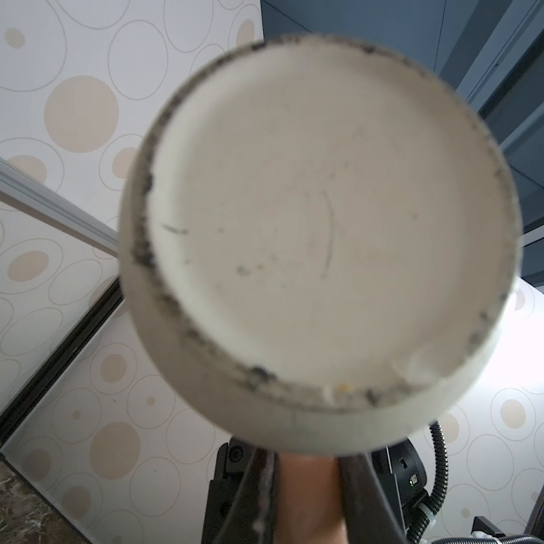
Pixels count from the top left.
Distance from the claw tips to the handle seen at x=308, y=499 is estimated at 1.6 cm.
